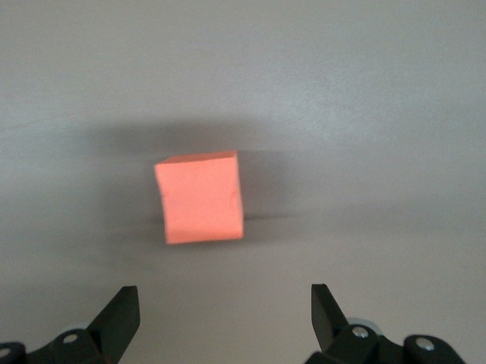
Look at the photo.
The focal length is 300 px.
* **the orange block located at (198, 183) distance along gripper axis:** 2.8 in.
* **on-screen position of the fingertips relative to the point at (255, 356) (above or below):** Above.
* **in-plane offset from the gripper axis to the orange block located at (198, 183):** Left 1.0 in and up 2.0 in.
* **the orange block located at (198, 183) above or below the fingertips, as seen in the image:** Above.
